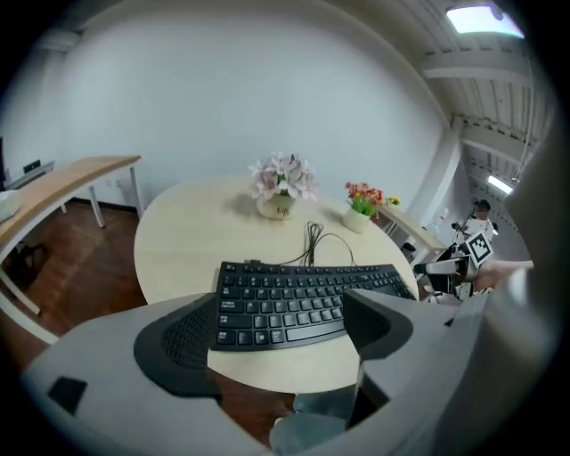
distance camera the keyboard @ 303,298 ~184 millimetres
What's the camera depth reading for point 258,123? ~962 millimetres
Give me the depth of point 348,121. ~1053 millimetres
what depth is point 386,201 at ~1690 millimetres
